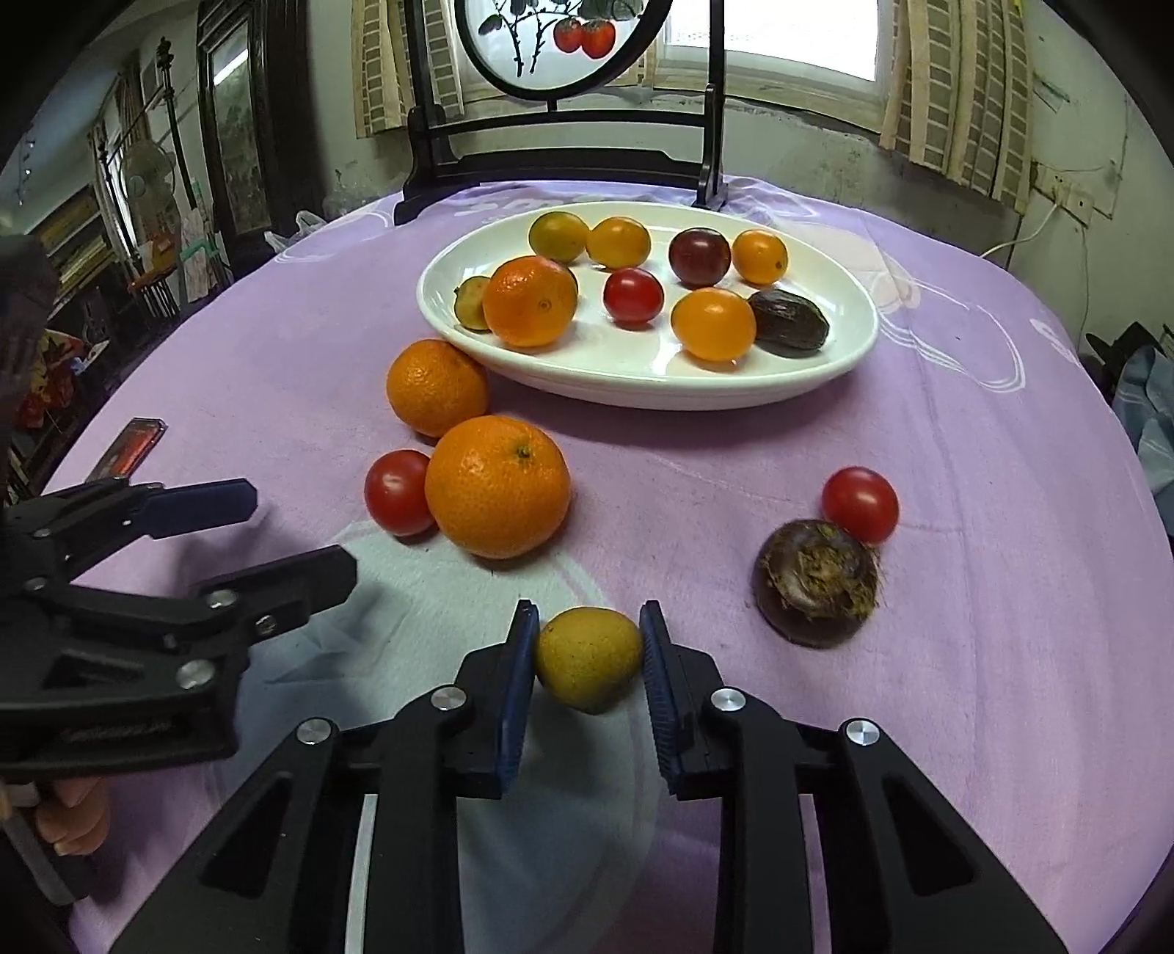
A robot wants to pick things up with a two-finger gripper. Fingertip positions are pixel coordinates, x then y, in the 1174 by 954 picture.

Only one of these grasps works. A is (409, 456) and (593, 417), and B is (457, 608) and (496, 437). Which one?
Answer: B

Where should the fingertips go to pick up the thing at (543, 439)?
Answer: [[410, 542], [599, 482]]

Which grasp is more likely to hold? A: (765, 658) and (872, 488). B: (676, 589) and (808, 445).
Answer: A

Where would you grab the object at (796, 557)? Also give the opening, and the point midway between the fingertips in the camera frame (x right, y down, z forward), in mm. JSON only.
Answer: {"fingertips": [[754, 509], [897, 609]], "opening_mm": 62, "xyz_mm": [79, 20, 135]}

